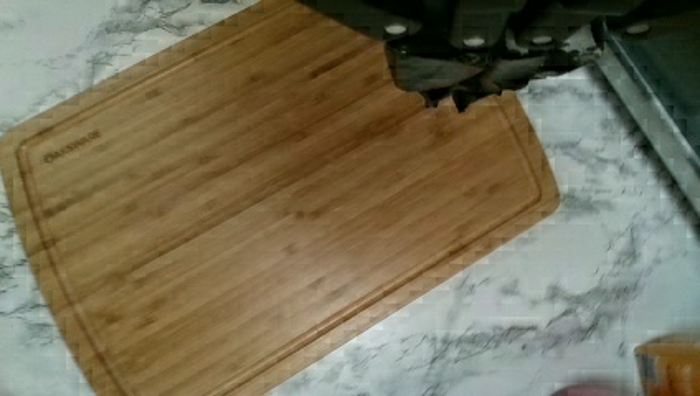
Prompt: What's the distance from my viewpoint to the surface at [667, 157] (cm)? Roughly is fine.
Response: 44

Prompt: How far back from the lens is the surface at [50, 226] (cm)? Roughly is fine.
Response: 42

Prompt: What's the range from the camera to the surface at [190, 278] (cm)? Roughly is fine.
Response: 41

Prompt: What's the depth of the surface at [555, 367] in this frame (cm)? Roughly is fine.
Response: 44

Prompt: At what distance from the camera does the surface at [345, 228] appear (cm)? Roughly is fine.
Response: 43

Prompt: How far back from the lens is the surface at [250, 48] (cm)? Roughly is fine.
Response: 45

